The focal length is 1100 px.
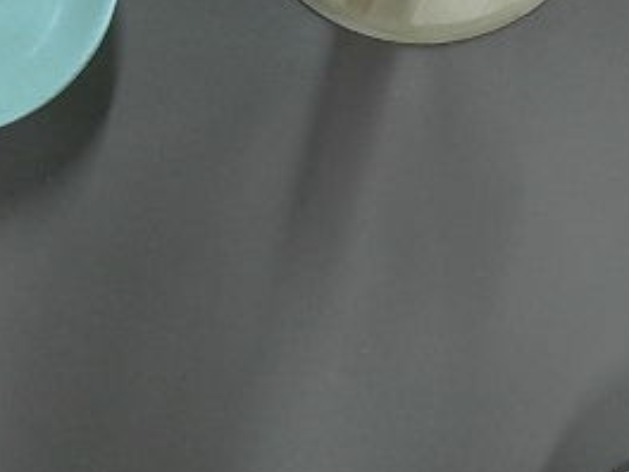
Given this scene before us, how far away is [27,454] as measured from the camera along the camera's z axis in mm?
425

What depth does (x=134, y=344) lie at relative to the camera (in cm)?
42.6

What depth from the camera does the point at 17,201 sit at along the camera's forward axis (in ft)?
1.403

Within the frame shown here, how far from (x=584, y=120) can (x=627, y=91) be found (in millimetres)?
21

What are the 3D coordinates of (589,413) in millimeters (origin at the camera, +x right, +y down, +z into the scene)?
(105, 68, 426)

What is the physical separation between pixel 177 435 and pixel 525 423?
0.133 m

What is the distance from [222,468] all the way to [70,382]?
67mm

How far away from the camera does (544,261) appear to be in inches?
16.84

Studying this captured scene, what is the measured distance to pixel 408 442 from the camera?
42.5cm

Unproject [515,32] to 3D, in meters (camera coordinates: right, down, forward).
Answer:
(0.080, -0.081, 0.431)

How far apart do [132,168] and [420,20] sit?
12.6 cm

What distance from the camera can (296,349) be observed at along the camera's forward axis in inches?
16.78

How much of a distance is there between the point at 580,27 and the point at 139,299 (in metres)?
0.203

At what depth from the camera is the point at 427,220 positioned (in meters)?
0.428

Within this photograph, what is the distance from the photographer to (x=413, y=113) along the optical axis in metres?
0.430

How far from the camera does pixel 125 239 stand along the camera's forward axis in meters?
0.427

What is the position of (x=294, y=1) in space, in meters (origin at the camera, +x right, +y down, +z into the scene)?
(-0.008, -0.093, 0.431)

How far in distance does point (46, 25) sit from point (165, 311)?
0.119m
